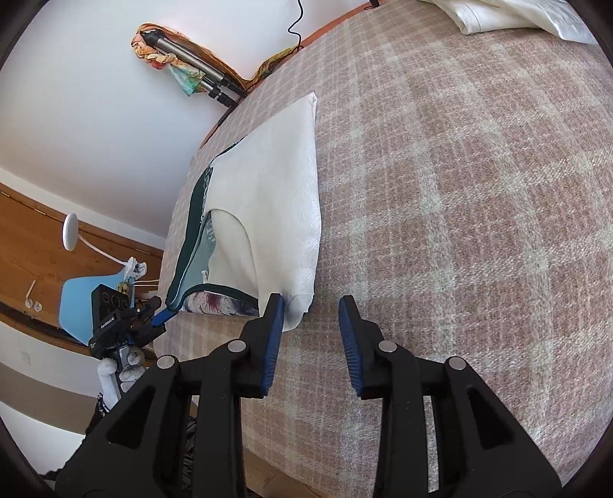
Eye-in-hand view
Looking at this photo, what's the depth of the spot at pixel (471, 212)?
Around 10.0 cm
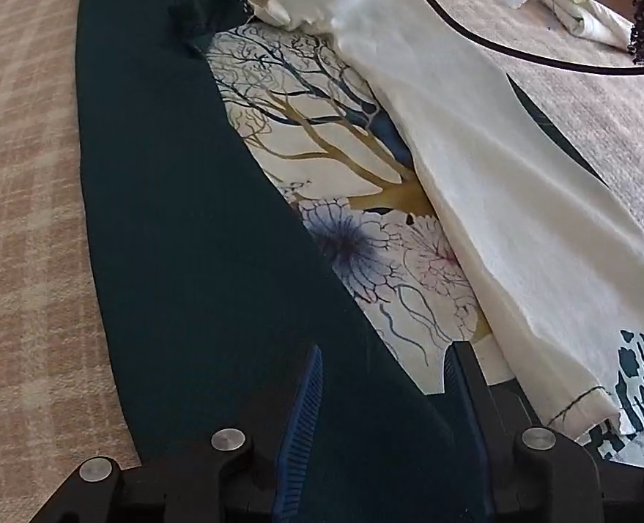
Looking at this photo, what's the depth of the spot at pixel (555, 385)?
Around 13.9 cm
